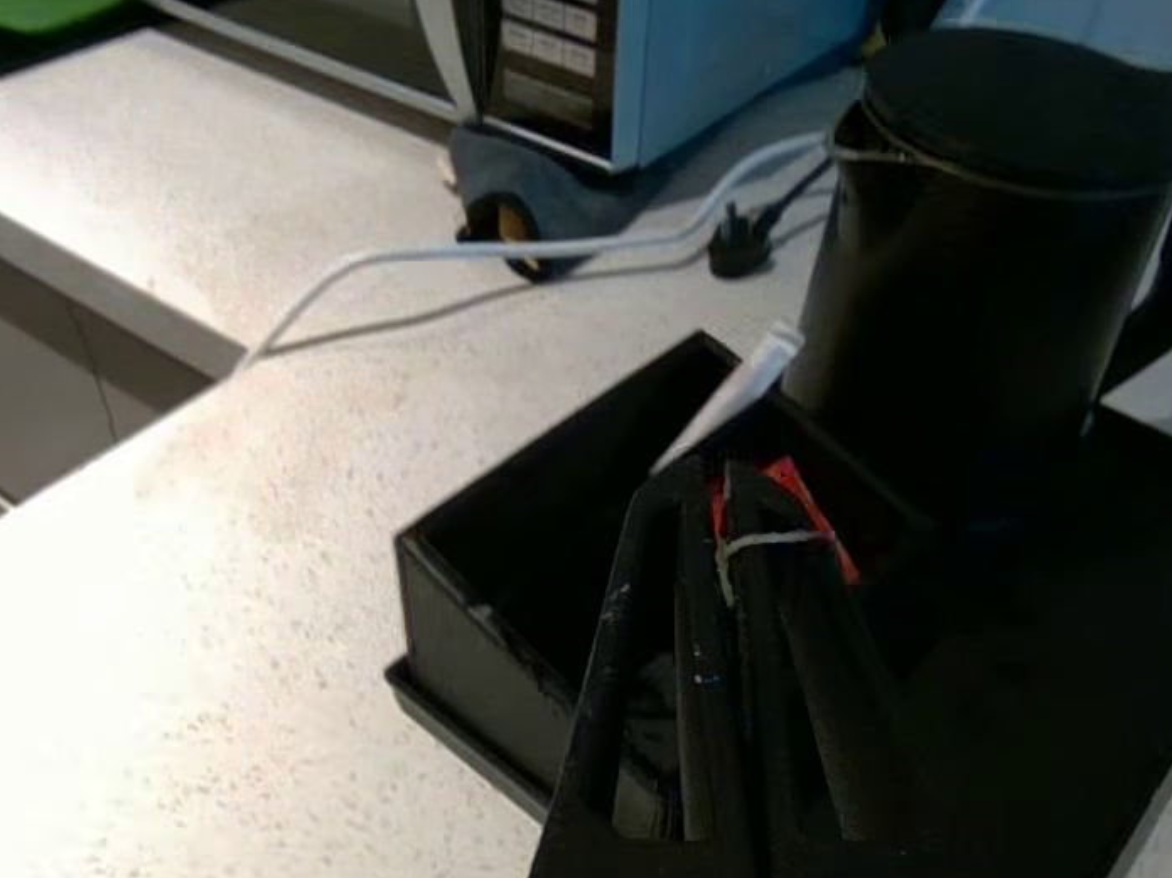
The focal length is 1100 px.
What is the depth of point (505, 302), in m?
0.60
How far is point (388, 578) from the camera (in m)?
0.46
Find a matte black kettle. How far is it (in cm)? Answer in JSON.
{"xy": [1019, 145], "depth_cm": 35.5}
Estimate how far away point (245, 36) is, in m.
0.75
